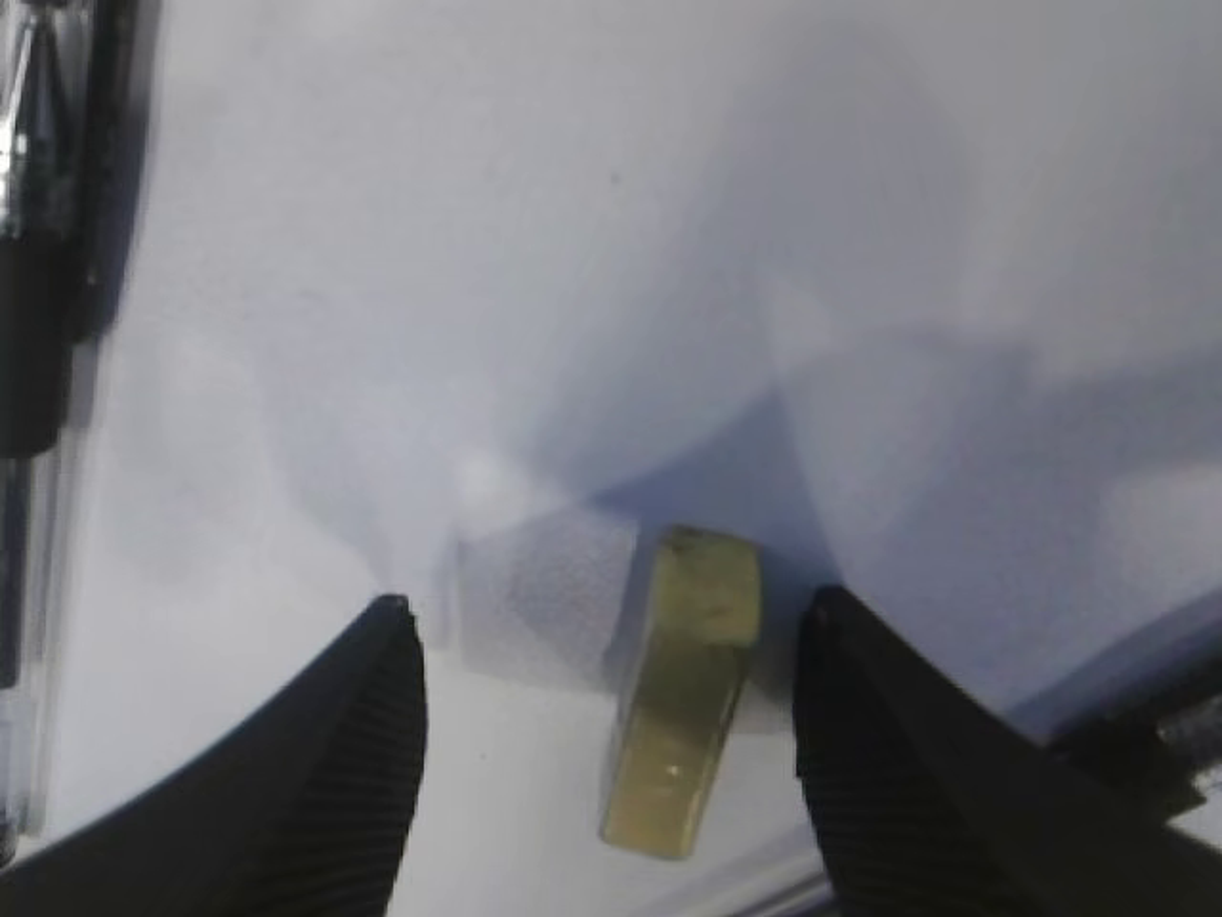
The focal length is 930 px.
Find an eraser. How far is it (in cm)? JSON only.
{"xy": [682, 690], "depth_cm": 10.2}
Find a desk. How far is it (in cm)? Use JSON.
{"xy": [571, 232], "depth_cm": 10.6}
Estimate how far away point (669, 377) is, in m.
0.111
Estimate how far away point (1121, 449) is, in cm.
10.5
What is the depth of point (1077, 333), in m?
0.101
